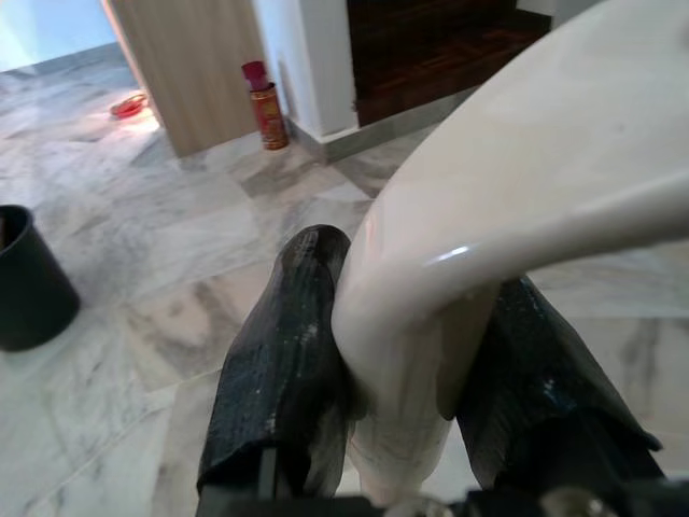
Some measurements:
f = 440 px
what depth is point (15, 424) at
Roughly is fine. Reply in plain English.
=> I'd estimate 911 mm.
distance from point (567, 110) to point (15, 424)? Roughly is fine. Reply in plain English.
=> roughly 1183 mm
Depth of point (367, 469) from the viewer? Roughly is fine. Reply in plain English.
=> I'd say 85 mm.
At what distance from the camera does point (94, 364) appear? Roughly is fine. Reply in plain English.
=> About 1001 mm.
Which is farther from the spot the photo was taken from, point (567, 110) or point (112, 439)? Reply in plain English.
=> Point (112, 439) sits farther back.
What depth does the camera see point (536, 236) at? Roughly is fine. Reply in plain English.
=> It's 61 mm away.
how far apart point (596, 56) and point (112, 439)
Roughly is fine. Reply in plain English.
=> I'd say 1031 mm.
